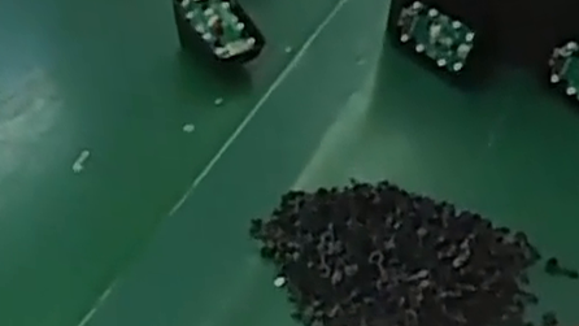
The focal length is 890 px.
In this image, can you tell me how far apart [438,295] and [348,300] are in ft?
0.141

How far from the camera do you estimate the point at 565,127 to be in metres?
0.569

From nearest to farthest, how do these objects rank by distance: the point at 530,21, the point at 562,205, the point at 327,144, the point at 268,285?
the point at 268,285 < the point at 327,144 < the point at 562,205 < the point at 530,21

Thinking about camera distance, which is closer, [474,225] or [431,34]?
[474,225]

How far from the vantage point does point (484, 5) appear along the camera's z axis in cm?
72.6

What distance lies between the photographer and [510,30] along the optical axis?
76.8cm

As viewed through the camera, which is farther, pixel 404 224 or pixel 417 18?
pixel 417 18

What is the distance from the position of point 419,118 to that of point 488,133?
0.049m

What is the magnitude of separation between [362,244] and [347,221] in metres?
0.018

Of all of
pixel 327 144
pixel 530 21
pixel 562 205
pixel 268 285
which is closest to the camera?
pixel 268 285

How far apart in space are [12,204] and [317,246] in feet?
1.661

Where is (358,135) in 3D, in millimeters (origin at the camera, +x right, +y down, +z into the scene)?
(42, -16, 534)

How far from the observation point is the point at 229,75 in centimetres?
58.8

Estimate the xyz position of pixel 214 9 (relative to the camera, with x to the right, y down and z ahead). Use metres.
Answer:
(-0.050, -0.103, 0.593)

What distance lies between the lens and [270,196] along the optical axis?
2.043 ft

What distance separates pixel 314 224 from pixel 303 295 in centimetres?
4.4

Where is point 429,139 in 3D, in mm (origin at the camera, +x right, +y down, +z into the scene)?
(86, -14, 550)

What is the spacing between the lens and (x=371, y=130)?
0.536 meters

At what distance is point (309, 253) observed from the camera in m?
0.437

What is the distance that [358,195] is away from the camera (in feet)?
1.560

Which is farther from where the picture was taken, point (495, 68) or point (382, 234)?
point (495, 68)

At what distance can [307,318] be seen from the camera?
0.420 m

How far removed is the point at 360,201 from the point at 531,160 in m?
0.152
